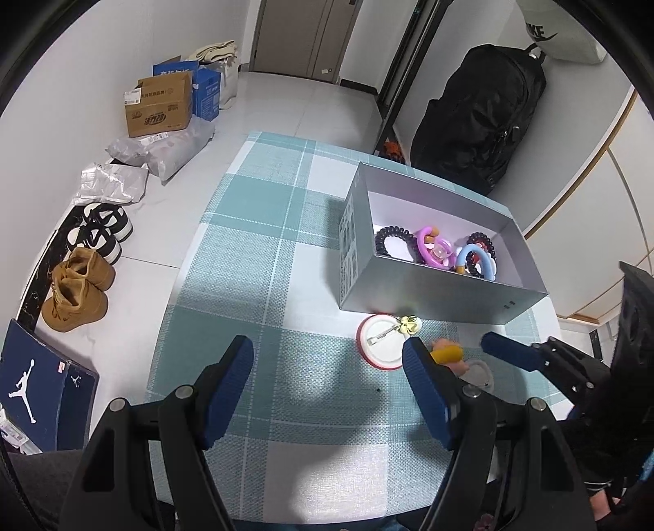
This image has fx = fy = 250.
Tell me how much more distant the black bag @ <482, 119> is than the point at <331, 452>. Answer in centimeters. 23.0
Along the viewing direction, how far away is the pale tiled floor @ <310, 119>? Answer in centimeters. 125.7
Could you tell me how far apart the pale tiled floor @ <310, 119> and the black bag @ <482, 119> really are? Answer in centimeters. 116.5
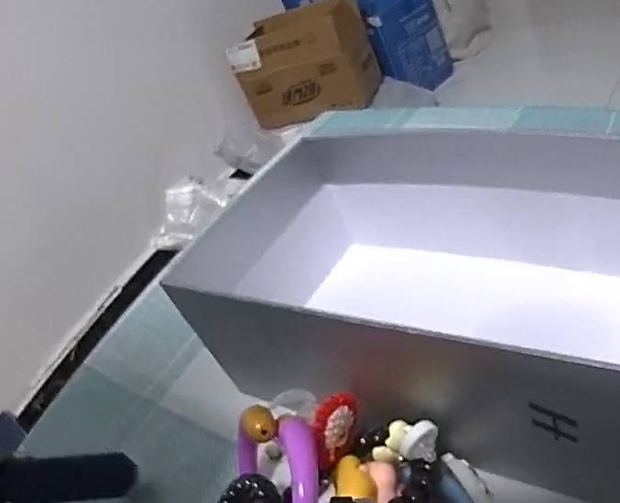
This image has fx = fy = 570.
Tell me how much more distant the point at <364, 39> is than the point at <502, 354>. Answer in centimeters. 106.6
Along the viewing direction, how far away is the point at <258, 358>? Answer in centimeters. 19.3
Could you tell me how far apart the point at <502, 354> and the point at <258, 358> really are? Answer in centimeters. 9.8
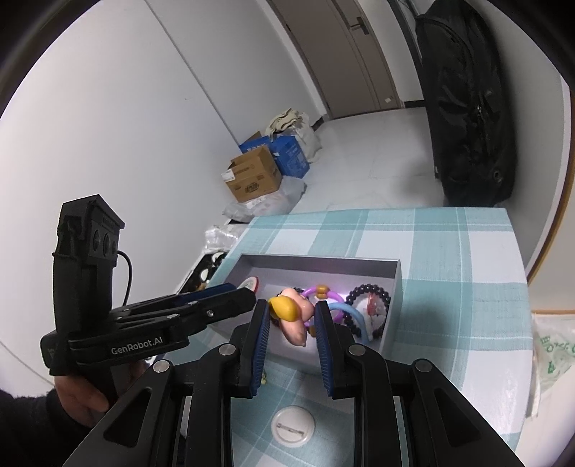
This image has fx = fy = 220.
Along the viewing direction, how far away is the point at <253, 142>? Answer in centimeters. 125.0
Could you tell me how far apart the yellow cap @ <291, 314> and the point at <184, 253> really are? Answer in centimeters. 110.7
